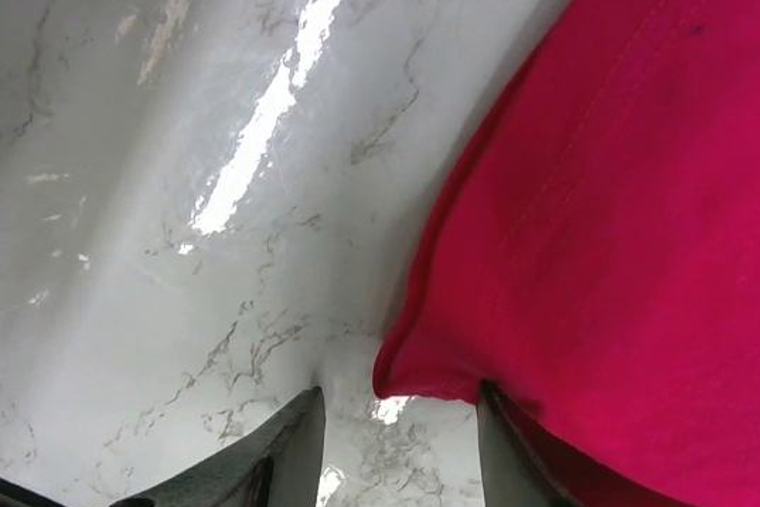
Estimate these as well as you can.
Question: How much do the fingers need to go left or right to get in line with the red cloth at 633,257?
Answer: 6 centimeters to the right

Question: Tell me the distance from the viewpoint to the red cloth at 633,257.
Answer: Approx. 13 centimeters

